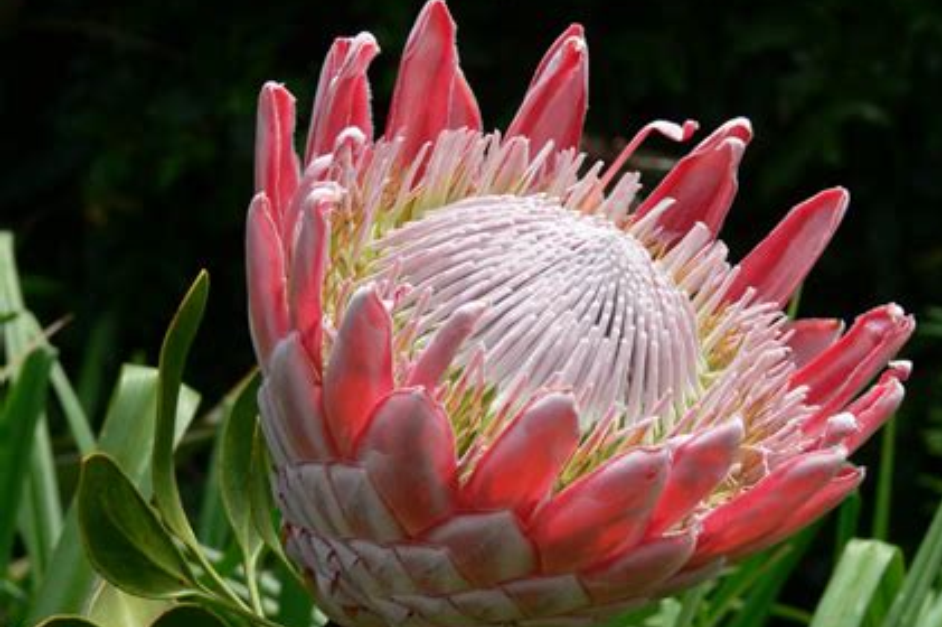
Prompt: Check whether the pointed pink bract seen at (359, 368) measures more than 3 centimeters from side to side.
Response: no

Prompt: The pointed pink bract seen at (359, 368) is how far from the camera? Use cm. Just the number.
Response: 65.8

